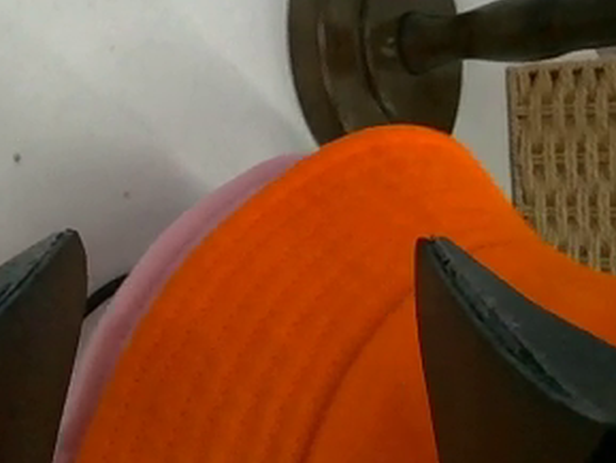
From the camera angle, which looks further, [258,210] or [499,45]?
[499,45]

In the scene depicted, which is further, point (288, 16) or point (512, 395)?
point (288, 16)

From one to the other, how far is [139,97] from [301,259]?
14.5 centimetres

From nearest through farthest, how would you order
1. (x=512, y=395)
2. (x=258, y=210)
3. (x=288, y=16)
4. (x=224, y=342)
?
(x=512, y=395)
(x=224, y=342)
(x=258, y=210)
(x=288, y=16)

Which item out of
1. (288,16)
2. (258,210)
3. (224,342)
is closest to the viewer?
(224,342)

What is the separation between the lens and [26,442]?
4.61 inches

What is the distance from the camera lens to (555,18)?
1.307 ft

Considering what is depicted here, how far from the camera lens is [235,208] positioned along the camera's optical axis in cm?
23.4

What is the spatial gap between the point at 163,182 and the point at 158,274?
0.413 feet

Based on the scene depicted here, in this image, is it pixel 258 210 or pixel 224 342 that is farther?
pixel 258 210

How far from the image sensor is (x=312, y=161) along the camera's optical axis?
0.789 feet

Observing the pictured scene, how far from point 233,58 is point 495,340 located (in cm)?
30.2

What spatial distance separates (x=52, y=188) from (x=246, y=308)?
0.123 metres

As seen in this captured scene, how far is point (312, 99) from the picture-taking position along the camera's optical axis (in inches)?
16.40

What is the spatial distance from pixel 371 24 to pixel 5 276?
1.106 ft

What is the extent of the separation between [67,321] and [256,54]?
276mm

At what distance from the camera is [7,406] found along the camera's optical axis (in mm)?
109

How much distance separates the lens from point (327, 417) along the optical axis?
19.6cm

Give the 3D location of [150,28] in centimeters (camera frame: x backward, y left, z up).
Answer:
(-33.9, 6.5, 8.4)

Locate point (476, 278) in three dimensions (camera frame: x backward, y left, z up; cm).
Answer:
(-12.0, -2.4, -0.6)

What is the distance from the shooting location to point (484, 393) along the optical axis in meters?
0.104

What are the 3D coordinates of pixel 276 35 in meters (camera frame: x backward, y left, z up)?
(-0.405, 0.016, 0.096)

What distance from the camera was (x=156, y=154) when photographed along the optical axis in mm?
343
